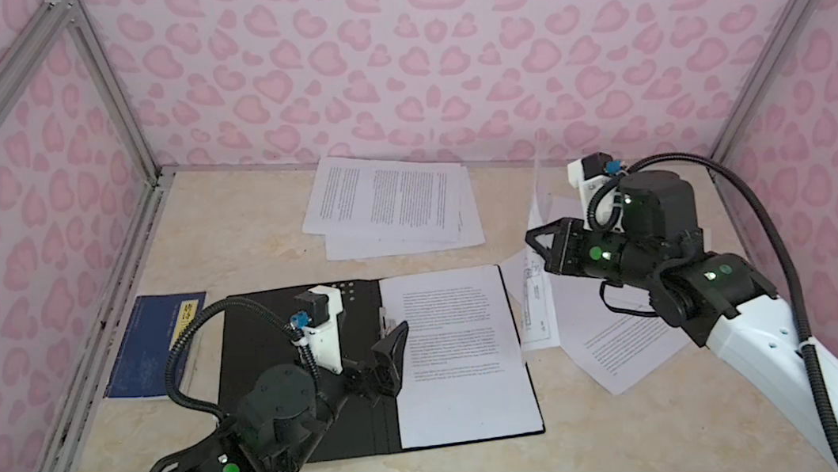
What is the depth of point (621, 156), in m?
1.266
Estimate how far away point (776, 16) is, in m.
1.015
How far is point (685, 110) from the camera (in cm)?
116.9
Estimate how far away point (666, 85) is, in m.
1.121
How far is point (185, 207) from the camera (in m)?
1.184
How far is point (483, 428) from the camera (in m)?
0.874
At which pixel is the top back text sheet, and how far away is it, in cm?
(346, 198), 118.0 cm
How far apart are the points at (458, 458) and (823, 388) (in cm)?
52.2
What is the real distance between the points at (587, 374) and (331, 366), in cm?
47.0
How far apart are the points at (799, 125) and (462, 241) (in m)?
0.620
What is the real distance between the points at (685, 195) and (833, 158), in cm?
57.2
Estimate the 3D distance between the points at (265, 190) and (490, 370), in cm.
58.0
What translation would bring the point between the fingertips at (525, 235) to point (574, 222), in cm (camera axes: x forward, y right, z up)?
-10.5, 3.3, 1.9
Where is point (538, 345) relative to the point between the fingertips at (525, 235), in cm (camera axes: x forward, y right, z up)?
-3.6, 0.8, -13.6
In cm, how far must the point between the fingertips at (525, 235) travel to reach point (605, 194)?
14.3
